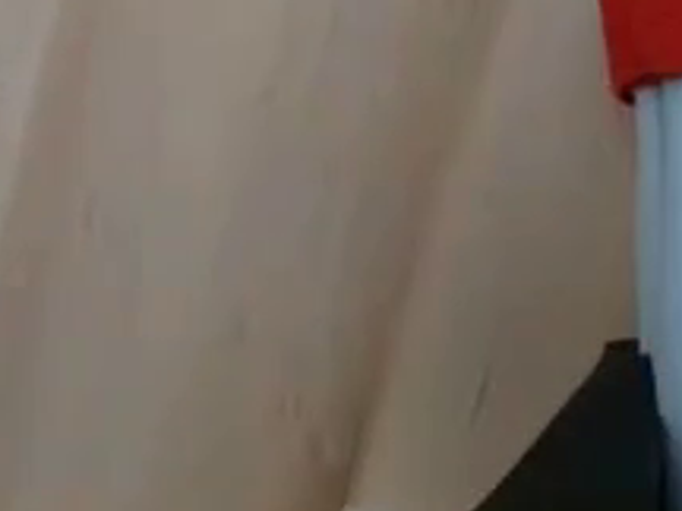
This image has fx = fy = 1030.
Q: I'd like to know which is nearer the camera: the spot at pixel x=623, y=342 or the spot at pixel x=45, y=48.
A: the spot at pixel x=623, y=342
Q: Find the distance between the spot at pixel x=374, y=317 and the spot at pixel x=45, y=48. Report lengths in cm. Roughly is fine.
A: about 5 centimeters
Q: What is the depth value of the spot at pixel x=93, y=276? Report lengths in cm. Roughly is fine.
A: about 12 centimeters
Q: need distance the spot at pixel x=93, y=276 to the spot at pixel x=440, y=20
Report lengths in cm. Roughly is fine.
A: about 5 centimeters
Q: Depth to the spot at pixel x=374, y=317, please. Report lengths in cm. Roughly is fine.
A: about 11 centimeters
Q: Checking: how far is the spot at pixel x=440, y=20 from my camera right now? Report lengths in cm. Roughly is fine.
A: about 11 centimeters
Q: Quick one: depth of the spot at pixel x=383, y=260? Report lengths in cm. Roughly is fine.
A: about 11 centimeters
